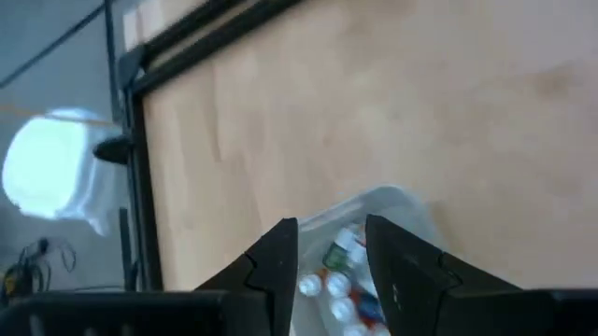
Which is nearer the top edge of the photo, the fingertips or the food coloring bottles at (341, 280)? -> The fingertips are nearer the top of the photo than the food coloring bottles at (341, 280).
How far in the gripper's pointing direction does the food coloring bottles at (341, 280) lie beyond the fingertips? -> About 11.0cm, forward only.
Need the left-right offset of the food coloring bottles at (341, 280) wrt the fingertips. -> Looks like 2.3cm to the right.
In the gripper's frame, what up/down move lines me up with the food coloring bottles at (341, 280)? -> Move 11.7cm down.
